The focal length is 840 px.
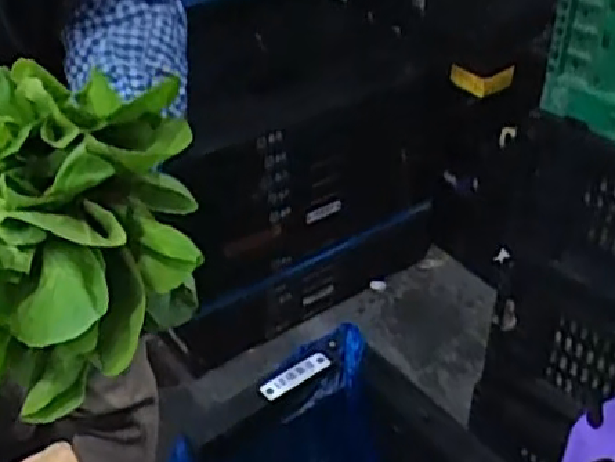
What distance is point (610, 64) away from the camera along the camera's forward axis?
84.3 cm

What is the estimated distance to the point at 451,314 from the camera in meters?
1.694

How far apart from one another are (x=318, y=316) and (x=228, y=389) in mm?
244

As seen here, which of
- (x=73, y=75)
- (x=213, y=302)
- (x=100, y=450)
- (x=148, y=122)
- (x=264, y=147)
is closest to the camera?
(x=148, y=122)

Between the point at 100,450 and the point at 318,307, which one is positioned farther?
the point at 318,307

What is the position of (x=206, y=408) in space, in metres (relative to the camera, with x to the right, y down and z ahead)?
(-0.181, 0.318, 1.508)

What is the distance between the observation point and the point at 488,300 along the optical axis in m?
1.710

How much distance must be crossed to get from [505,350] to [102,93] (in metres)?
0.824

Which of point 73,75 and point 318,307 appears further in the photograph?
point 318,307

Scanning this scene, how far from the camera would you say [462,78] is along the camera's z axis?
1.539m

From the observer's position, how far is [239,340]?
1582mm

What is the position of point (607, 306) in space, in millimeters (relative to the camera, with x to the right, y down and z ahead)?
(334, 84, 971)

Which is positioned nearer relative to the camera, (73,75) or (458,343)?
(73,75)

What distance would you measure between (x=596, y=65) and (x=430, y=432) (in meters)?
0.398

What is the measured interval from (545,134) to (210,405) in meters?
0.819

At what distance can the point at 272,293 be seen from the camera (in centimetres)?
156.7

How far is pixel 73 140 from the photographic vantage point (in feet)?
1.438

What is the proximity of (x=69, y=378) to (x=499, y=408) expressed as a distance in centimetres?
84.6

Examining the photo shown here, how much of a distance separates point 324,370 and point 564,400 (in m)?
0.402

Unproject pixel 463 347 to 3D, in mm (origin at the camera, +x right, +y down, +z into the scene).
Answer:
(300, 225, 1658)

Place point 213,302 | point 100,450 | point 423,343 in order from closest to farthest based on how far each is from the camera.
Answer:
point 100,450
point 213,302
point 423,343

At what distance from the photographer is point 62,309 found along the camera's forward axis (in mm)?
416

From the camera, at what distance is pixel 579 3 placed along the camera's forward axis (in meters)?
0.837
